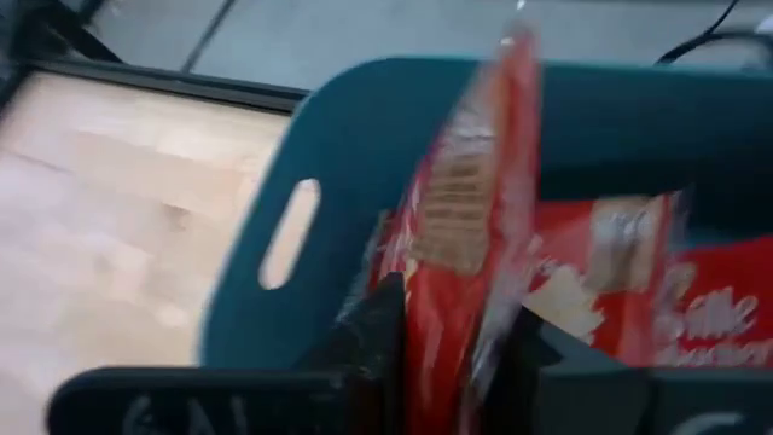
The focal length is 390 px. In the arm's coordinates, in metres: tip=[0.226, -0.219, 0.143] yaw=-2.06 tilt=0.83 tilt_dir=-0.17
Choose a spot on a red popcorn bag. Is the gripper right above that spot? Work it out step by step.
Red popcorn bag: pixel (465, 230)
Going straight down, the gripper lands at: (485, 343)
Gap right in the image: about 0.017 m (as if seen from straight overhead; perspective puts the point's pixel left of the landing spot)
Gap up in the image: about 0.000 m
Image right, in the arm's axes = (cos(yaw), sin(yaw)) = (cos(-2.06), sin(-2.06)) = (-0.470, -0.883)
Image up, in the arm's axes = (-sin(yaw), cos(yaw)) = (0.883, -0.470)
Move = gap right * image right + gap up * image up = 0.017 * (-0.470, -0.883) + 0.000 * (0.883, -0.470) = (-0.008, -0.015) m
New position = tip + move = (0.226, -0.219) + (-0.008, -0.015) = (0.218, -0.234) m
Distance to move = sqrt((-0.008)^2 + (-0.015)^2) = 0.017 m
Lined up (within 0.02 m)? 0.017 < 0.02, so yes
